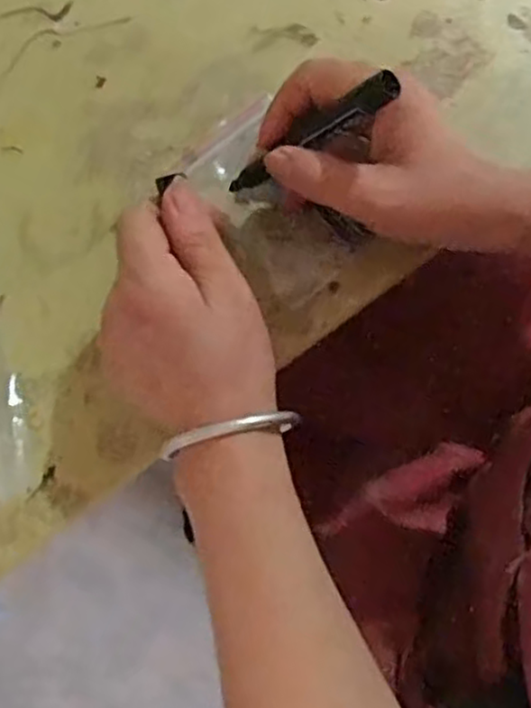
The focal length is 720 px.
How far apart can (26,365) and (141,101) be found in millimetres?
174

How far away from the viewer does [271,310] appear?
1.328ft

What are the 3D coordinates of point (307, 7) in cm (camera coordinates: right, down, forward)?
(2.7, -22.1, 44.8)

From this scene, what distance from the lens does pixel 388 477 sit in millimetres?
543

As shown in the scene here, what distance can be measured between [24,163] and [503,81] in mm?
294

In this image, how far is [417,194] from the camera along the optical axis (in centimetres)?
33.6

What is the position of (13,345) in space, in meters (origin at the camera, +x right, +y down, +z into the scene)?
(-0.140, -0.005, 0.411)

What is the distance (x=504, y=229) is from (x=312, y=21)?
19.7 centimetres

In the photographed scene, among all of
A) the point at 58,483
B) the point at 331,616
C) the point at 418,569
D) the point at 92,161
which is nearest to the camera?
the point at 331,616

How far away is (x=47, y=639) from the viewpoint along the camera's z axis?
3.465 ft

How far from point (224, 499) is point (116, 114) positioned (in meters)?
0.254

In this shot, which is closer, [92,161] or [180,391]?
[180,391]

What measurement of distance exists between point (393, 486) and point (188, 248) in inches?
11.10

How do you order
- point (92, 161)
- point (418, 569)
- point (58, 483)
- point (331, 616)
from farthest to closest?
point (418, 569)
point (92, 161)
point (58, 483)
point (331, 616)

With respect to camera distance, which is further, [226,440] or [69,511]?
[69,511]

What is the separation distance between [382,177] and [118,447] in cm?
20.0

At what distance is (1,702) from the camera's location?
3.347 feet

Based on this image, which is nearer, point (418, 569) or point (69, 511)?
point (69, 511)

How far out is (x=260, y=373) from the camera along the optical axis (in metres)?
0.339

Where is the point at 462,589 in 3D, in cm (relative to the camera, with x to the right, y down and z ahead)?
(13.5, 16.0, 49.4)

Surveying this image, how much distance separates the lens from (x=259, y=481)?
1.075 feet

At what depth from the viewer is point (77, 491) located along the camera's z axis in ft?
1.289

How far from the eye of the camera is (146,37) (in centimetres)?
45.1
